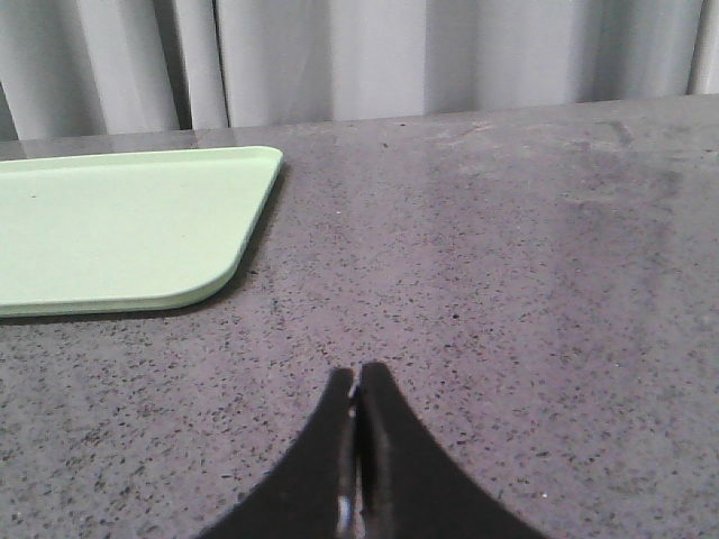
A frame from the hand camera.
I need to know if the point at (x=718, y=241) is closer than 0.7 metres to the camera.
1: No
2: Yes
2

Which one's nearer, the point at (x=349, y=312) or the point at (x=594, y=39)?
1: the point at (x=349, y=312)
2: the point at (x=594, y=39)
1

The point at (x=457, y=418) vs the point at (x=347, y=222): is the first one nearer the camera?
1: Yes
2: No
1

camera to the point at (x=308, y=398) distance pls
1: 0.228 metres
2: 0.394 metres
1

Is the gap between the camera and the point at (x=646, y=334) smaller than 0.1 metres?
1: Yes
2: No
2

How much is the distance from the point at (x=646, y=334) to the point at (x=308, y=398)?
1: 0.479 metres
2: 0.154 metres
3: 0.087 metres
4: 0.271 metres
2

